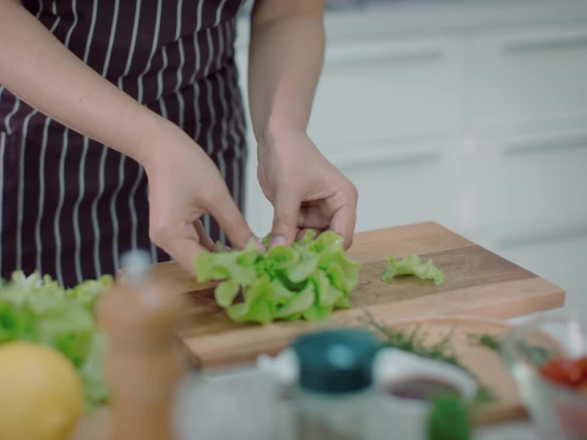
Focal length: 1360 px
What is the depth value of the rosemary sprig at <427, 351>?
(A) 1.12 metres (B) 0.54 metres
(A)
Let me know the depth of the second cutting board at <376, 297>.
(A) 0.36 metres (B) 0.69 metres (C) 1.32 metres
(C)
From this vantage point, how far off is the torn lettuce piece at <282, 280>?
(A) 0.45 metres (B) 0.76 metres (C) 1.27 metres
(C)
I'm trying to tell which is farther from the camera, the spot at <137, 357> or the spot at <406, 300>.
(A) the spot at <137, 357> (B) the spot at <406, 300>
(B)
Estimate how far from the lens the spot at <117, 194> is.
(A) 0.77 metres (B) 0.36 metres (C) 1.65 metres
(C)
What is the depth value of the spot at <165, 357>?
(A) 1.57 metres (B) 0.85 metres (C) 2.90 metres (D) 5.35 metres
(B)
